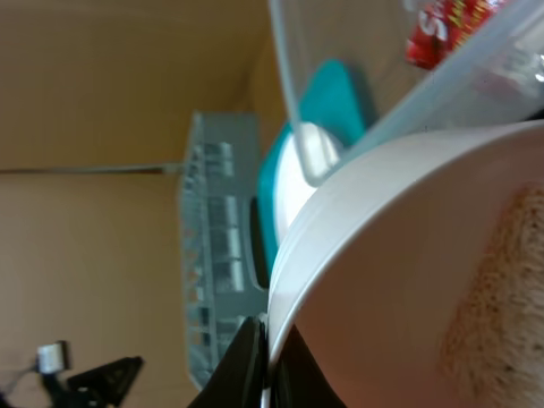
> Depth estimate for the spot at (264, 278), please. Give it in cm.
58.2 centimeters
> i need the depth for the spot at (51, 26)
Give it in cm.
52.2 centimeters
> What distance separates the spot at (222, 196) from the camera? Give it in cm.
59.9 centimeters
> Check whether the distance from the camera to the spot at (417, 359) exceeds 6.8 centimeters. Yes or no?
Yes
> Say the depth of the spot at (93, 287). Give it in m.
0.908 meters
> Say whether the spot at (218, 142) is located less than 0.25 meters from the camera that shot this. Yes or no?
No
